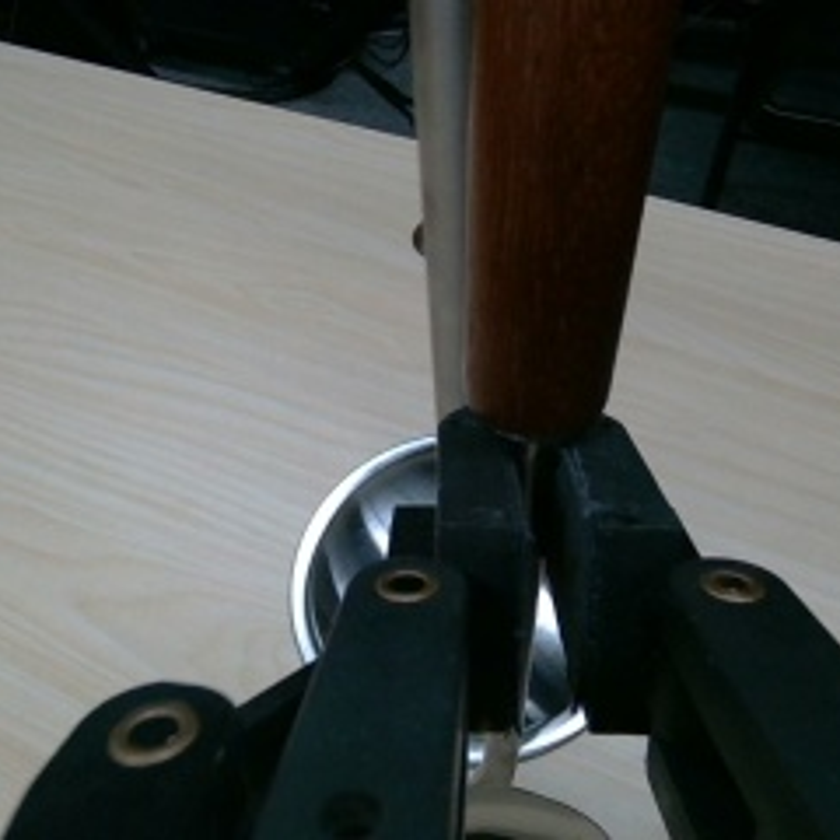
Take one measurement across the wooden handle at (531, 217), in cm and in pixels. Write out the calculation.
Real size ≈ 1.8 cm
Edge pixels: (470, 216), (638, 221)
Size in pixels = √((638 - 470)² + (221 - 216)²) = 168 px
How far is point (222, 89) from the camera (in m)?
1.71
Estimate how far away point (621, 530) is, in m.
0.07
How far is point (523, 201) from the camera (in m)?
0.08
